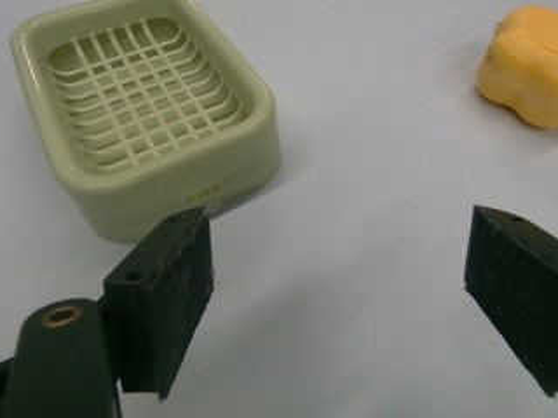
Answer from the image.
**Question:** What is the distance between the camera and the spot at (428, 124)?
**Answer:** 18.5cm

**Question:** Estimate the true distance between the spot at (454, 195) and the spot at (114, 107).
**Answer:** 15.7cm

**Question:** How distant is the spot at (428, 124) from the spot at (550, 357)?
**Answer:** 13.9cm

